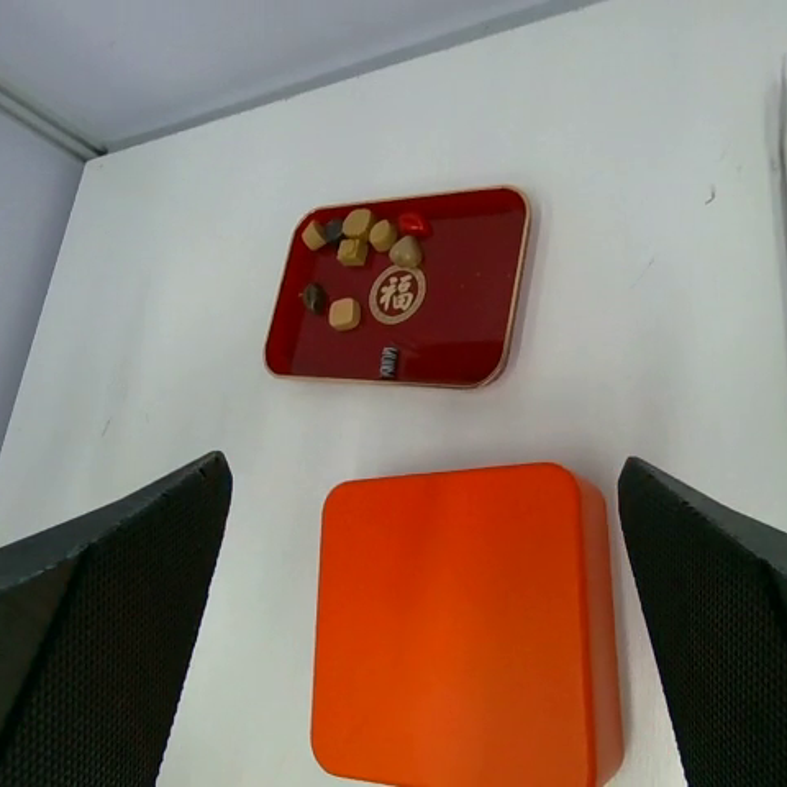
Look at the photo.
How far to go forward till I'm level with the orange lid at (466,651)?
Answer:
1.6 in
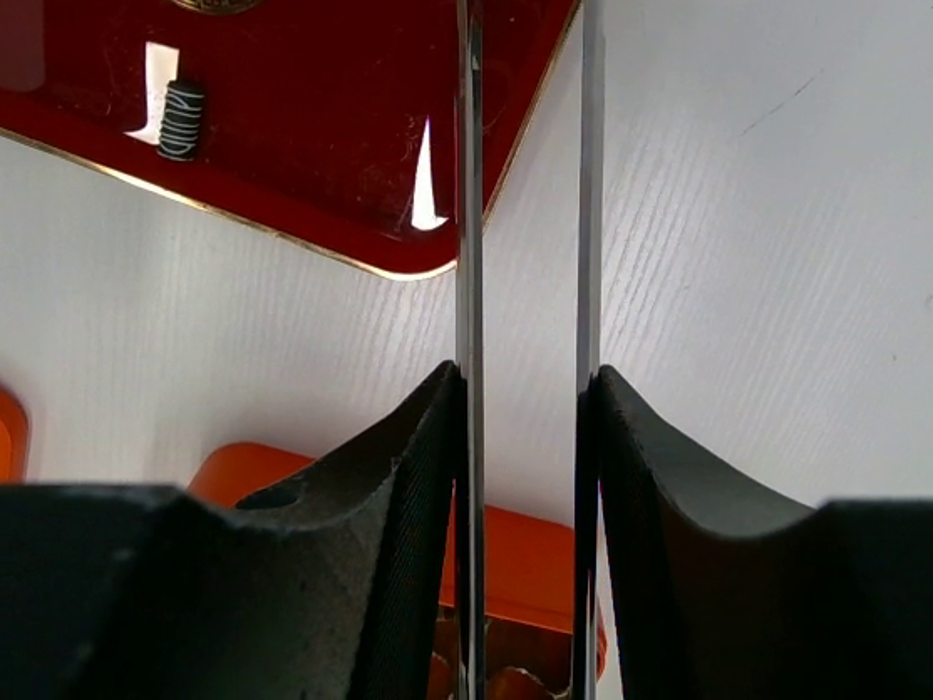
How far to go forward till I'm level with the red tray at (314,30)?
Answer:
5.0 in
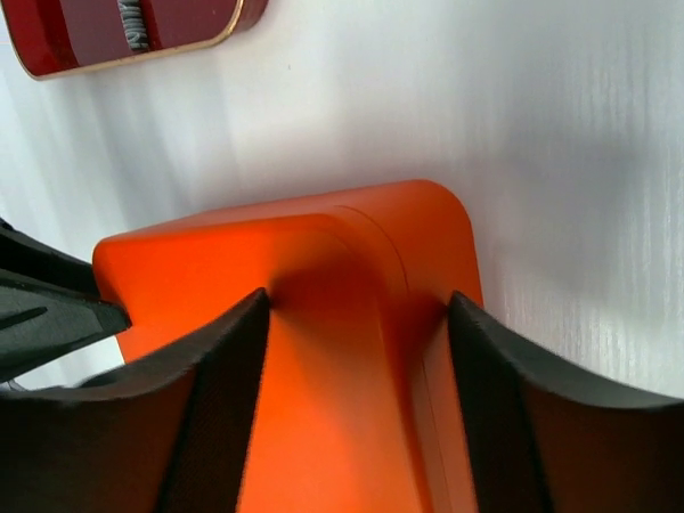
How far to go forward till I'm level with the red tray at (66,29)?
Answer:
8.5 in
